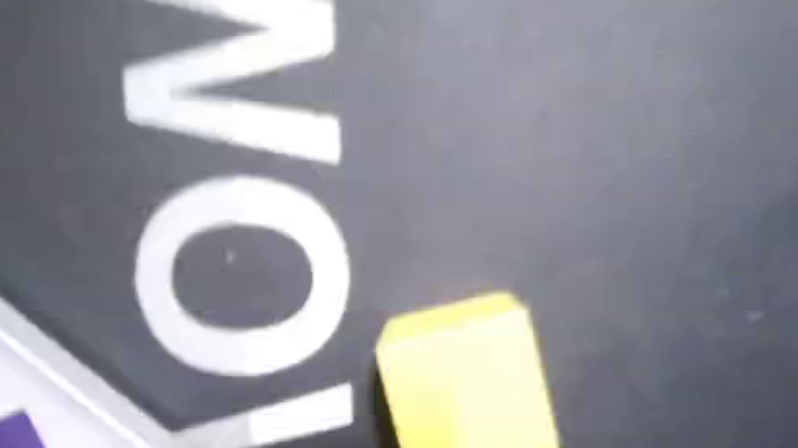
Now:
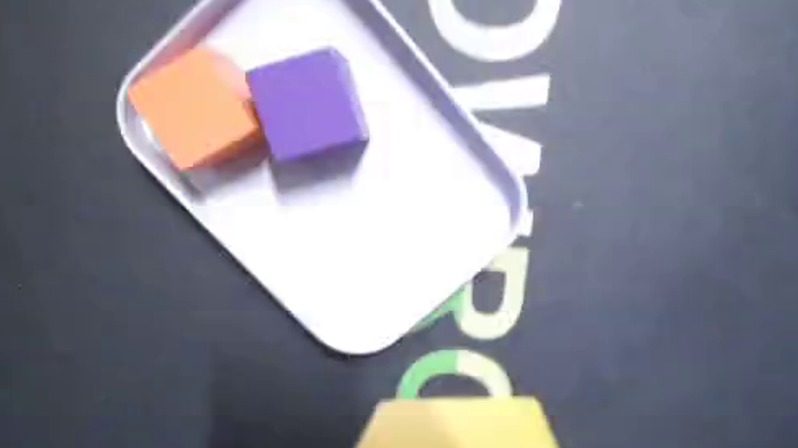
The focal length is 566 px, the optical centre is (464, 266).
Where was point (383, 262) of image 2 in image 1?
out of view
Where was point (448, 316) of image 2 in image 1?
out of view
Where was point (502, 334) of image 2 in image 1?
out of view
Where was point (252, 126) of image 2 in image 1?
out of view
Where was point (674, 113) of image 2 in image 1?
hidden
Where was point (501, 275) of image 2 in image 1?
out of view
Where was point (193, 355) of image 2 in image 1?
out of view
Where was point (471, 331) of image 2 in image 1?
out of view
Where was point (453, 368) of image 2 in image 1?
out of view
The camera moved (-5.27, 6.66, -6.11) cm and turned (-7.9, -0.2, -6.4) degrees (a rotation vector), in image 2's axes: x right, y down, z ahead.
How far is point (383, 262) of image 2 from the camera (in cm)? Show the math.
In image 1: out of view, so can't triangulate
Depth by eye ≈ 19.3 cm
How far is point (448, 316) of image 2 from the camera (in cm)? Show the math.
In image 1: out of view, so can't triangulate
Depth by eye ≈ 20.0 cm
